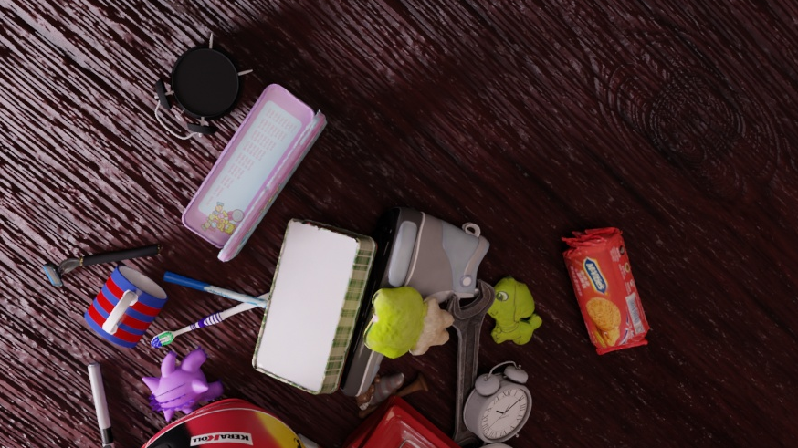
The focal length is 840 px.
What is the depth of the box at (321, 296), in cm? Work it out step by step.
Edges: (333, 226), (292, 386)
Real size ≈ 20.7 cm
Size in the image = √((333 − 292)² + (386 − 226)²) = 165 px
Depth = focal length × real size ÷ size in the image = 840 × 20.7 ÷ 165 = 105.4 cm
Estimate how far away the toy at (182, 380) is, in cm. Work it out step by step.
Edges: (146, 386), (206, 354)
Real size ≈ 8.8 cm
Size in the image = √((206 − 146)² + (386 − 354)²) = 68 px
Depth = focal length × real size ÷ size in the image = 840 × 8.8 ÷ 68 = 108.7 cm
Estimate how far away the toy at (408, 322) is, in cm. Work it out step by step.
Edges: (369, 321), (453, 321)
Real size ≈ 10.2 cm
Size in the image = 453 − 369 = 84 px
Depth = focal length × real size ÷ size in the image = 840 × 10.2 ÷ 84 = 102.0 cm
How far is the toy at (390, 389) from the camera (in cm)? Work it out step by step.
Edges: (356, 403), (422, 375)
Real size ≈ 9.5 cm
Size in the image = √((422 − 356)² + (403 − 375)²) = 72 px
Depth = focal length × real size ÷ size in the image = 840 × 9.5 ÷ 72 = 110.8 cm
